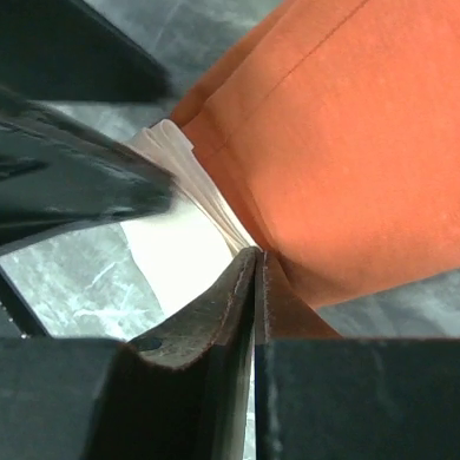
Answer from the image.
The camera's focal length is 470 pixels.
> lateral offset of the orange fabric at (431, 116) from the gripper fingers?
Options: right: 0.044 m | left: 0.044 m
right: 0.044 m
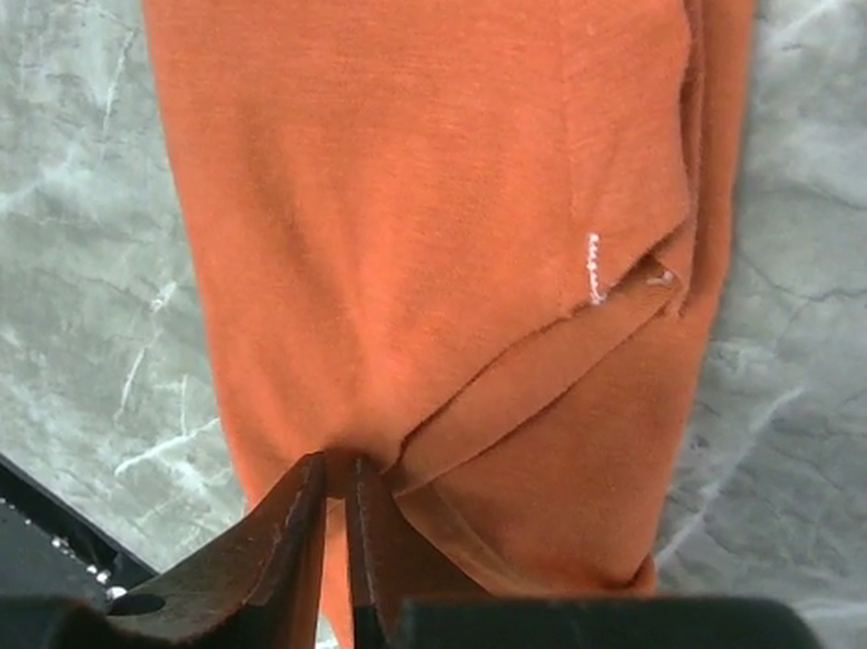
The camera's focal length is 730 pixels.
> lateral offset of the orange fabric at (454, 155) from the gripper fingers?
right: 0.019 m
